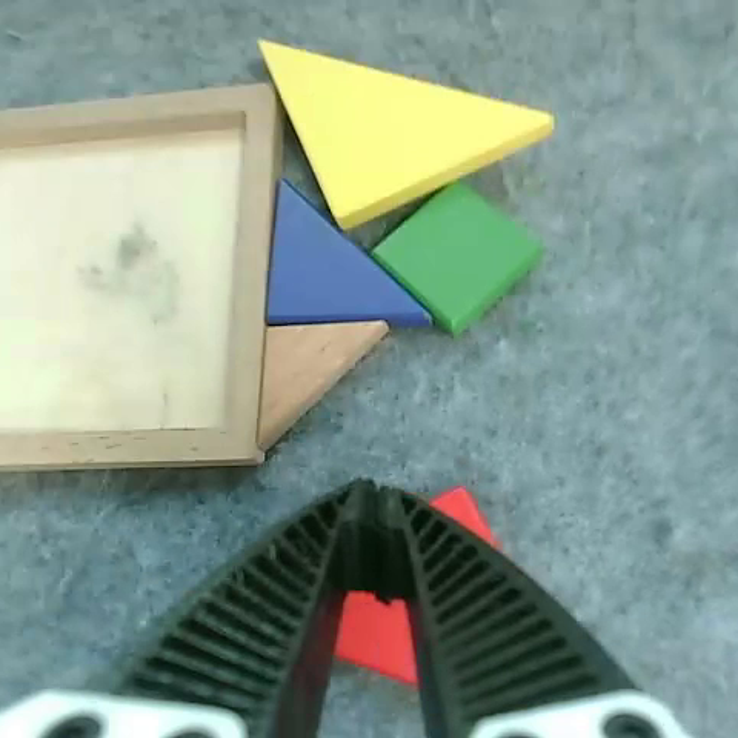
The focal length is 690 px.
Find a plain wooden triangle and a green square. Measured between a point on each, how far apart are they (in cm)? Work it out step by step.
Plain wooden triangle: pixel (305, 371), depth ≈ 18.9 cm
Green square: pixel (458, 254), depth ≈ 19.3 cm
Gap across the image ≈ 5.3 cm
Depth gap = 19.3 - 18.9 = 0.4 cm
Distance = √(gap across the image² + depth gap²) = √(5.3² + 0.4²) = 5.3 cm
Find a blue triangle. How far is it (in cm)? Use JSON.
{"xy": [320, 269], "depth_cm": 19.8}
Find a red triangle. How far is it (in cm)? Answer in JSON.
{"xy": [382, 623], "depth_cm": 17.1}
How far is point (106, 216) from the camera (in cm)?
22.1
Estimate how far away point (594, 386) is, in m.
0.187
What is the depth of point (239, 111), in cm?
21.9
